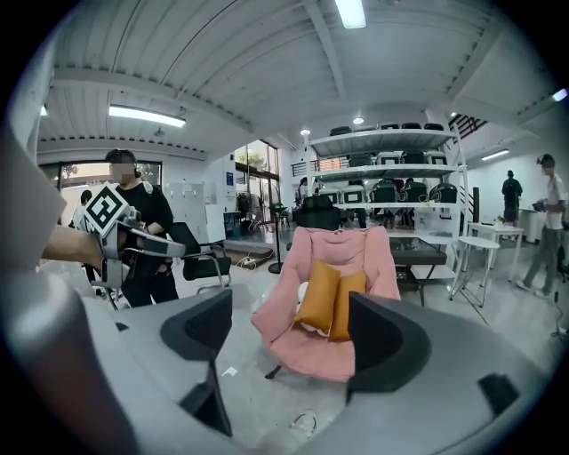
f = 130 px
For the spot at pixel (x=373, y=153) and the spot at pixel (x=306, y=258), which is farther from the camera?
The spot at pixel (x=373, y=153).
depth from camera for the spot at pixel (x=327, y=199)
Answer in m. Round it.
1.5 m.
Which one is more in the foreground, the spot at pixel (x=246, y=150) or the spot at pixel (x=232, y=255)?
The spot at pixel (x=232, y=255).
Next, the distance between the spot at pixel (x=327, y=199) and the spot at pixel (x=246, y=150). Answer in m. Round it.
5.4 m.
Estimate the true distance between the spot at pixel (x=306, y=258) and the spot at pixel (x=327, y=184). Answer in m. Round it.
1.6 m.
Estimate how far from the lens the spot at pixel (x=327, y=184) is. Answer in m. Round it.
2.1 m.
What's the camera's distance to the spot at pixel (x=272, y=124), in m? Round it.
2.3 m.
